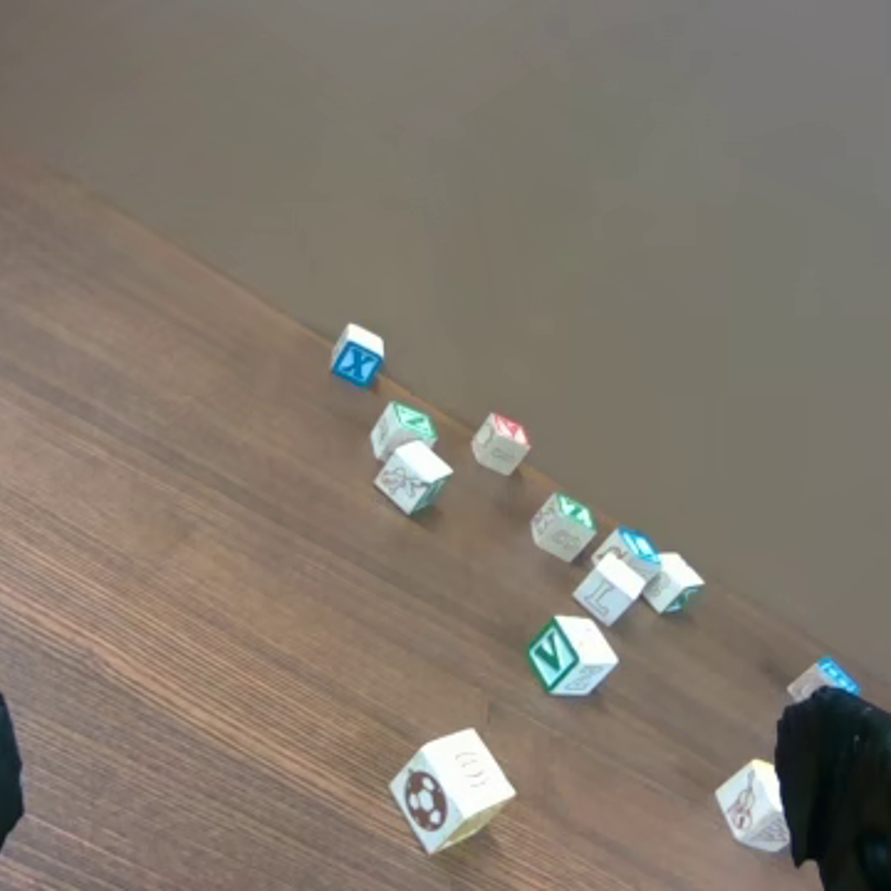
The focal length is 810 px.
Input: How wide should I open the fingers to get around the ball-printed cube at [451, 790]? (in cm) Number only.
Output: 3.9
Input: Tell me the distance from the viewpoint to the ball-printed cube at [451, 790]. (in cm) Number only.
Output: 29.2
